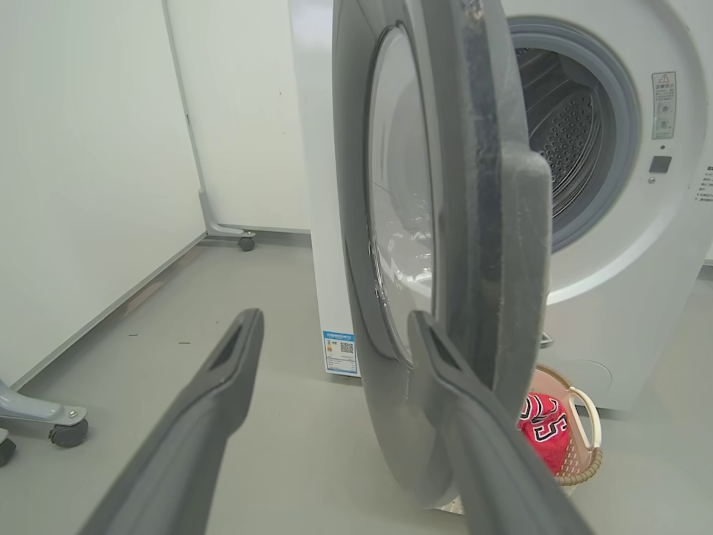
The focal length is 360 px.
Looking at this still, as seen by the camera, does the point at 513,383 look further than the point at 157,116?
No

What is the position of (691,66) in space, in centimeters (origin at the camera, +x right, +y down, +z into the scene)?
(36.6, -22.0, 39.6)

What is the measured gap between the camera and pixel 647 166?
46.1 centimetres

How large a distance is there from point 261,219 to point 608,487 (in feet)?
3.951

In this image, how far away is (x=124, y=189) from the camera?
0.973 meters

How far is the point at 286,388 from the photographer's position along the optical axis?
2.142ft

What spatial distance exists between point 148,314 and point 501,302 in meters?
0.993

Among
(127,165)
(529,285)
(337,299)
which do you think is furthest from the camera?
(127,165)

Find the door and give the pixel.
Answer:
(489, 223)

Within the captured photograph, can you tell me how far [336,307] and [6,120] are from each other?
2.426 ft

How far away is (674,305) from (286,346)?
2.181ft

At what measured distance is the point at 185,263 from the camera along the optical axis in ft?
3.833

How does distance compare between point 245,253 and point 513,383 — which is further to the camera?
point 245,253

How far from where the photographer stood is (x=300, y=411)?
608 mm

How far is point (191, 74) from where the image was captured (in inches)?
44.86

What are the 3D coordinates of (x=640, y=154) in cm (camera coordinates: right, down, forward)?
(35.3, -14.1, 45.7)

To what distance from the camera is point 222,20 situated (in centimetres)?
104.6

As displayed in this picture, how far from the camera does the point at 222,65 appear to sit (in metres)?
1.109
